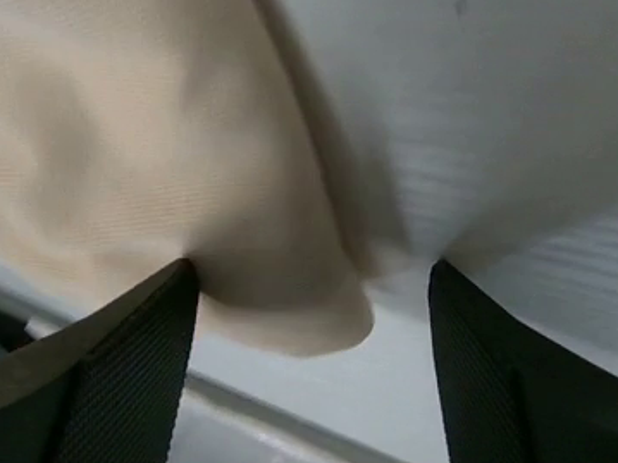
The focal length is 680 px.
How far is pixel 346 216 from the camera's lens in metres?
0.147

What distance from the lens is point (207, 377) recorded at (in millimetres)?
348

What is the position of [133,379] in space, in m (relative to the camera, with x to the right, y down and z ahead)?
(-0.027, 0.022, 0.105)

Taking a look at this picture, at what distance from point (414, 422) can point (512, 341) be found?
150 millimetres

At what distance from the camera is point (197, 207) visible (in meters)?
0.140

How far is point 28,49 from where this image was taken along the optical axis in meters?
0.135

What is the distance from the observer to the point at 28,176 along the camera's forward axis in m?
0.175

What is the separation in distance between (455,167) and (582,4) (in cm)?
4.1

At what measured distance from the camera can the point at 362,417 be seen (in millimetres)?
264

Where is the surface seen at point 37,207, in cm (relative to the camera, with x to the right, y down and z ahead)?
(-7.3, -0.7, 18.4)

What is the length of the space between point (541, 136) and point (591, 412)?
0.151 feet

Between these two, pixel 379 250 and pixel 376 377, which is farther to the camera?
pixel 376 377

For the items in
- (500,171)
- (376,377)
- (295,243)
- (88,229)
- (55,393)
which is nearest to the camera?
(55,393)

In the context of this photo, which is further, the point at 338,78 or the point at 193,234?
the point at 193,234

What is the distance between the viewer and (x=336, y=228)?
0.150 metres

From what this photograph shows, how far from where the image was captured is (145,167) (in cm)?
14.2

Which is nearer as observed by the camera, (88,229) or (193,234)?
(193,234)

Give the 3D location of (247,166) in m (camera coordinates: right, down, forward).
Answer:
(-0.011, -0.012, 0.126)

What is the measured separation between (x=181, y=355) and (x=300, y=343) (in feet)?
0.144

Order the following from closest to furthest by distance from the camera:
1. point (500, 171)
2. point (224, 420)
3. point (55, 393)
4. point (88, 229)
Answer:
1. point (55, 393)
2. point (500, 171)
3. point (88, 229)
4. point (224, 420)

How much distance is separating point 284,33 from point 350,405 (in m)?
0.180

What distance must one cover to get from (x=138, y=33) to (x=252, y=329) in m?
0.084

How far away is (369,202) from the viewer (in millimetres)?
138
